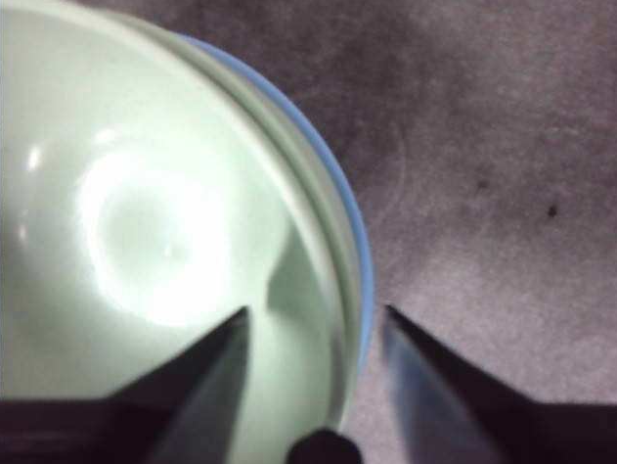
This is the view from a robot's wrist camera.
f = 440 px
How far is the spot at pixel column 333, row 397 from me, looking through this camera in cm? Roughly is fine.
10
When you look at this photo, can you tell me which of the two, the spot at pixel column 360, row 394 or the spot at pixel column 146, row 255, is positioned farther away from the camera that took it?
spot at pixel column 360, row 394
How do the spot at pixel column 367, row 212 and the spot at pixel column 76, row 67 compare, which is closer to the camera?
spot at pixel column 76, row 67
i need the depth for the spot at pixel column 6, row 70
(in cm) Roughly is fine.
12
How far would I have to move to get from the spot at pixel column 146, row 255 to the spot at pixel column 76, row 67 in a straight line in cm? Roughly is fine.
6
Estimate the real-world distance between the spot at pixel column 6, row 70 and the spot at pixel column 360, row 394. (in cm) Roughly is fine.
16
From the viewpoint of this shot, is the spot at pixel column 231, row 194 under 30 cm away?
Yes
